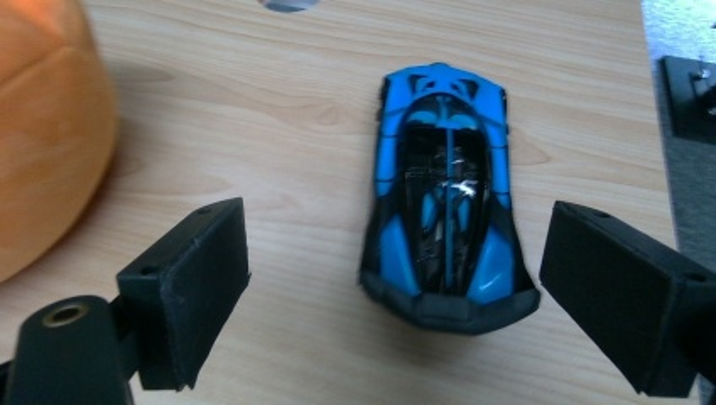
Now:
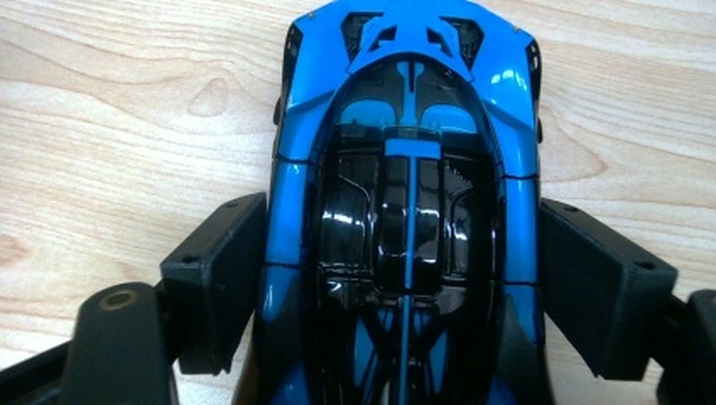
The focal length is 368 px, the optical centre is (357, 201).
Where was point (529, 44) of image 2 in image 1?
[500, 90]
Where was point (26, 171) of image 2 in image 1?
[229, 147]
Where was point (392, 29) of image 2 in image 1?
[432, 82]
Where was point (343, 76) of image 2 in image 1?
[410, 101]
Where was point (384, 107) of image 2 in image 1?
[430, 114]
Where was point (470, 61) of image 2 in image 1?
[472, 97]
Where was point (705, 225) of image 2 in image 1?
[605, 189]
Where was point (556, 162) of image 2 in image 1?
[522, 156]
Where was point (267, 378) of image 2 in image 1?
[378, 225]
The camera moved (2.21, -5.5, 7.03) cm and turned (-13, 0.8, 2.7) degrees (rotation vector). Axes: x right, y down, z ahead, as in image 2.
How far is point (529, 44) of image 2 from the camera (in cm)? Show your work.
In image 1: (500, 90)
Lens distortion: small
Corrected for the turn = (500, 90) rotated by (13, -0.8, -2.7) degrees = (501, -16)
Disparity in y = -16 - 44 = -60 px
Pixels from centre = -16 - 201 = -217 px
Depth = (focal length * move down - pixels from centre * move ahead) / disparity = (368 * (-5.5) - (-217) * 7.03) / (-60) = (-2024 - (-1525.51)) / (-60) = -498.49 / (-60) = 8.3 cm
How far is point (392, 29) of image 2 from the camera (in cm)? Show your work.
In image 1: (432, 82)
Lens distortion: small
Corrected for the turn = (432, 82) rotated by (13, -0.8, -2.7) degrees = (426, -23)
Disparity in y = -23 - 29 = -52 px
Pixels from centre = -23 - 201 = -224 px
Depth = (focal length * move down - pixels from centre * move ahead) / disparity = (368 * (-5.5) - (-224) * 7.03) / (-52) = (-2024 - (-1574.72)) / (-52) = -449.28 / (-52) = 8.6 cm
